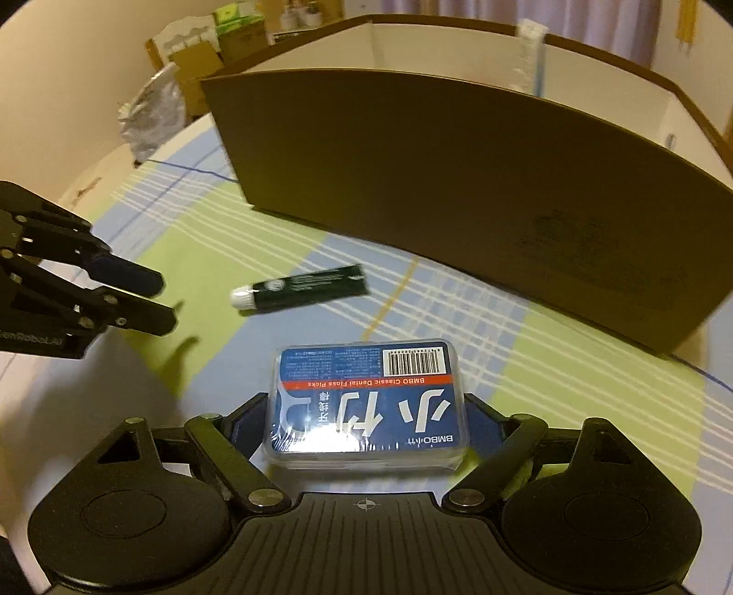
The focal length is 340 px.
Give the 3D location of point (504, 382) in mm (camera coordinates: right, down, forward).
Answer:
(72, 35, 166)

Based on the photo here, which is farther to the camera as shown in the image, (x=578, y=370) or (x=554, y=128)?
(x=578, y=370)

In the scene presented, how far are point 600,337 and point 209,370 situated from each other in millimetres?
234

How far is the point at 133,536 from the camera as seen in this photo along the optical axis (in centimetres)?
3.8

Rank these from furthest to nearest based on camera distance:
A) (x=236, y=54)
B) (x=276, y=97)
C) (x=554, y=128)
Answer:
(x=236, y=54), (x=276, y=97), (x=554, y=128)

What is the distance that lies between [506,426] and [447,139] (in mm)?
121

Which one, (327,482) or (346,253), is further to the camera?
(346,253)

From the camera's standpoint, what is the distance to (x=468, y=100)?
115 millimetres

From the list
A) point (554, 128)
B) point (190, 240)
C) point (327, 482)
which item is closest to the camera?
point (554, 128)

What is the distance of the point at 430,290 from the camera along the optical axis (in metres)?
0.203

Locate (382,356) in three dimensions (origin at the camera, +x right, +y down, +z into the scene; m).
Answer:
(0.006, 0.015, 0.131)

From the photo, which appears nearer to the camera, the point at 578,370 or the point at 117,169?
the point at 578,370

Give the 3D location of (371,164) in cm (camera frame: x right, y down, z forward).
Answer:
(0.3, -8.2, 17.2)

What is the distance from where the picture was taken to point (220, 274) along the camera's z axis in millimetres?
227

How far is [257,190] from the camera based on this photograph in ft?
0.794

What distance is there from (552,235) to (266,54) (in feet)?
0.811

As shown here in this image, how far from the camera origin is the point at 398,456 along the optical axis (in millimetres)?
111

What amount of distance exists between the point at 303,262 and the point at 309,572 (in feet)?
0.668

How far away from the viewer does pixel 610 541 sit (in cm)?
3.7

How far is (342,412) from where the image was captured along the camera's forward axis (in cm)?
12.0

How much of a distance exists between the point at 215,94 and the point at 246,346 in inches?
6.60

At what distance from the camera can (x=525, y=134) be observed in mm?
114

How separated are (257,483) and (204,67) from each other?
4.137 feet
